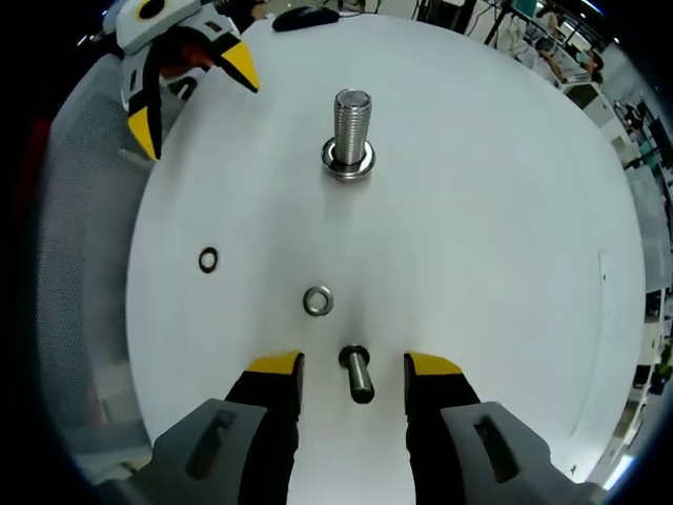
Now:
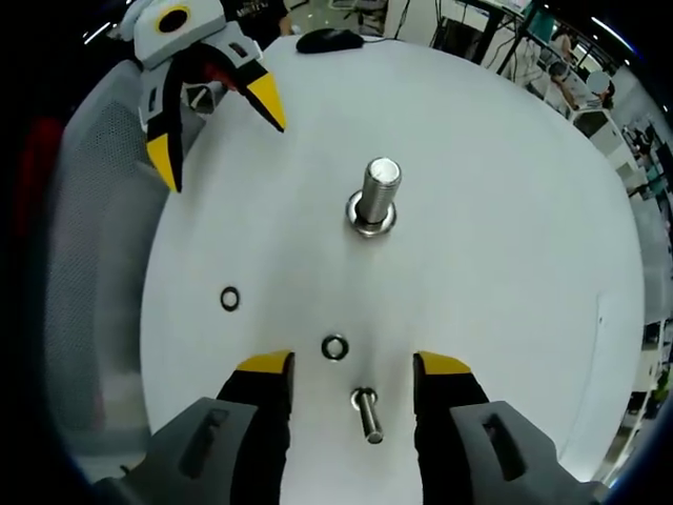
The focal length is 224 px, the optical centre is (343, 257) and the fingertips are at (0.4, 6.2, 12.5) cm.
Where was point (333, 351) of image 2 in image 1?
[315, 306]
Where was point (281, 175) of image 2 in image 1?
[258, 135]
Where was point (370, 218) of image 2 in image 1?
[347, 158]
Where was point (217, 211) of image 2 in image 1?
[196, 178]
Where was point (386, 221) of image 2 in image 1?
[364, 162]
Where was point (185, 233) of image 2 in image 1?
[166, 204]
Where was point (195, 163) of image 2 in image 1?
[176, 138]
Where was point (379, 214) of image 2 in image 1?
[355, 152]
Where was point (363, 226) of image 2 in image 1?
[341, 169]
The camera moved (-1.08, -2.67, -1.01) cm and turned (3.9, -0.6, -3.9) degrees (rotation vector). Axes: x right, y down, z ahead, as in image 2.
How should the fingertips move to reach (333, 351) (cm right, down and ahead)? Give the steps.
Same point in image 1: (315, 306)
Lens distortion: too large to triangulate
Depth by eye ≈ 14.8 cm
Right of the camera ≈ -0.8 cm
Down from the camera ≈ 6.7 cm
From the fingertips = (right, down, depth) - fingertips = (-0.8, 6.7, 14.8) - (0.4, 6.2, 12.5) = (-1.2, 0.5, 2.3) cm
Between the fingers? no
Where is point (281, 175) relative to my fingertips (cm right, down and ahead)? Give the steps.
Same point in image 1: (258, 135)
Lens distortion: too large to triangulate
Depth by eye ≈ 18.0 cm
Right of the camera ≈ -5.5 cm
Down from the camera ≈ -7.2 cm
From the fingertips = (right, down, depth) - fingertips = (-5.5, -7.2, 18.0) - (0.4, 6.2, 12.5) = (-5.9, -13.4, 5.5) cm
Between the fingers? no
